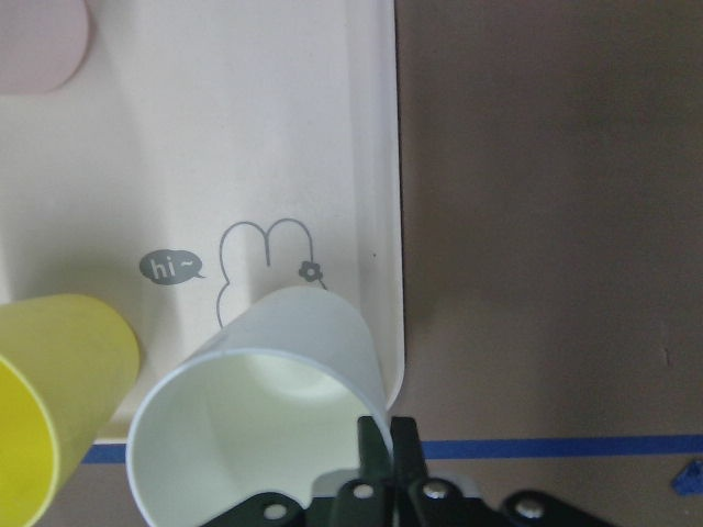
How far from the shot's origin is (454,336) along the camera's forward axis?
24.3 centimetres

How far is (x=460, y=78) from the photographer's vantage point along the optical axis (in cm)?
22.1

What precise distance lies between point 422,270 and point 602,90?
0.11 m

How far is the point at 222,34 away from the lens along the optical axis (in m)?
0.22

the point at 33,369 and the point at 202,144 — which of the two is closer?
the point at 33,369

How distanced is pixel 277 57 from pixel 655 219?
0.18m

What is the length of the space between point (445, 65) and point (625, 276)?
0.416ft

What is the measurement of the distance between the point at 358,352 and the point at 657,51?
0.18 m

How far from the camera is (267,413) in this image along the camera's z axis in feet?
0.69

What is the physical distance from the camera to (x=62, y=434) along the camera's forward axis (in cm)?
17.2

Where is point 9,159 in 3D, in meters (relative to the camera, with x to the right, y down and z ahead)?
(-0.158, -0.047, 0.230)

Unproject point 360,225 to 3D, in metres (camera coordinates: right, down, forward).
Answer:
(0.002, -0.017, 0.233)

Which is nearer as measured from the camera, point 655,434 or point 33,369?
point 33,369

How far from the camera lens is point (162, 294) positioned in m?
0.24

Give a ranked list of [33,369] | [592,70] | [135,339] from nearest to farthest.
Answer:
[33,369], [592,70], [135,339]

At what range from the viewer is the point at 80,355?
19.9 centimetres

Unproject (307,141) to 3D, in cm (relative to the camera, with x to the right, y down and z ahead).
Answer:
(-2.2, -5.4, 22.6)

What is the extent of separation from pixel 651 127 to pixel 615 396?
0.13m

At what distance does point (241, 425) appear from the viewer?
0.20 metres

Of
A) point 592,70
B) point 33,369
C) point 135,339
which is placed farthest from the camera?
point 135,339

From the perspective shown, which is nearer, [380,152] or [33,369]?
[33,369]

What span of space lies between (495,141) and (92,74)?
0.18 m

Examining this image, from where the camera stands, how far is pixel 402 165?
0.751ft
